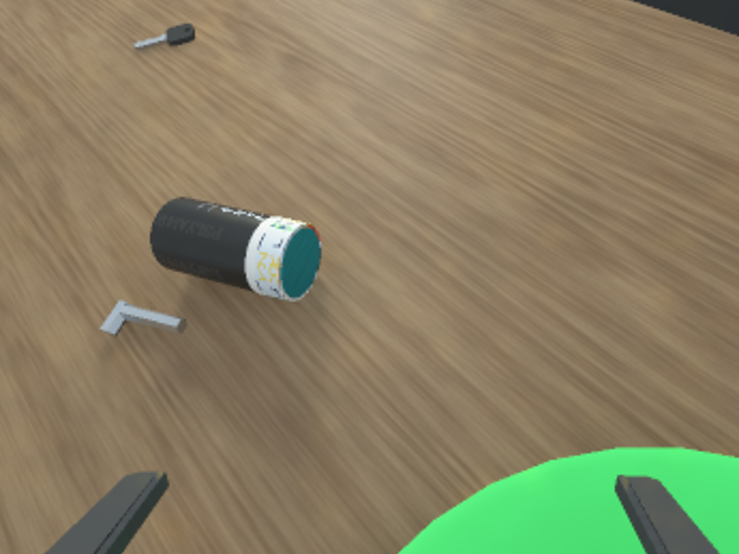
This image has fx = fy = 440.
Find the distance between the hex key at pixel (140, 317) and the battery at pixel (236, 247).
approx 0.06m
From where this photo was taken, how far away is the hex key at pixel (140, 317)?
Maybe 0.20m.
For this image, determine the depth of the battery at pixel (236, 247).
Close to 0.18m.
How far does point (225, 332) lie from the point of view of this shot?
Somewhere near 0.19m.
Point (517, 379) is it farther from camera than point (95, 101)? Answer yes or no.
no
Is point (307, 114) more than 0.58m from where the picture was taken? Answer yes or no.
no
